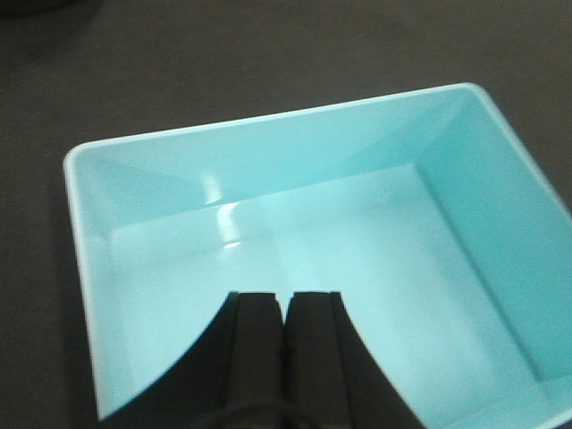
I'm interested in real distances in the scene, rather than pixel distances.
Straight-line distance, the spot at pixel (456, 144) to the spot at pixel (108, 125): 306 millimetres.
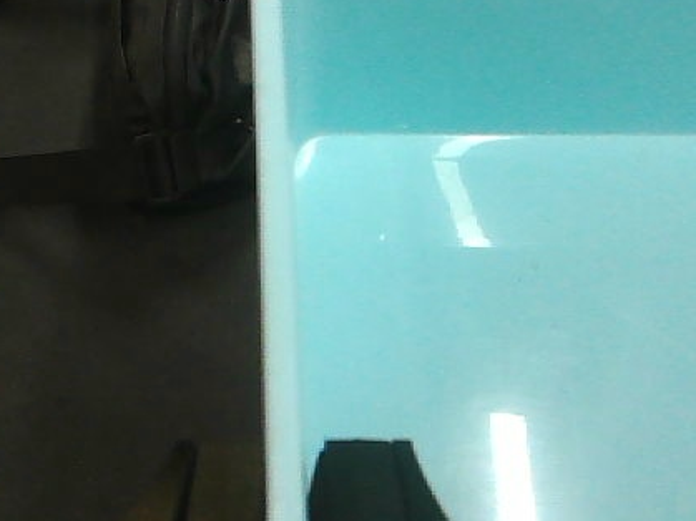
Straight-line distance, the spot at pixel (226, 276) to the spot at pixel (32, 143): 196 millimetres.
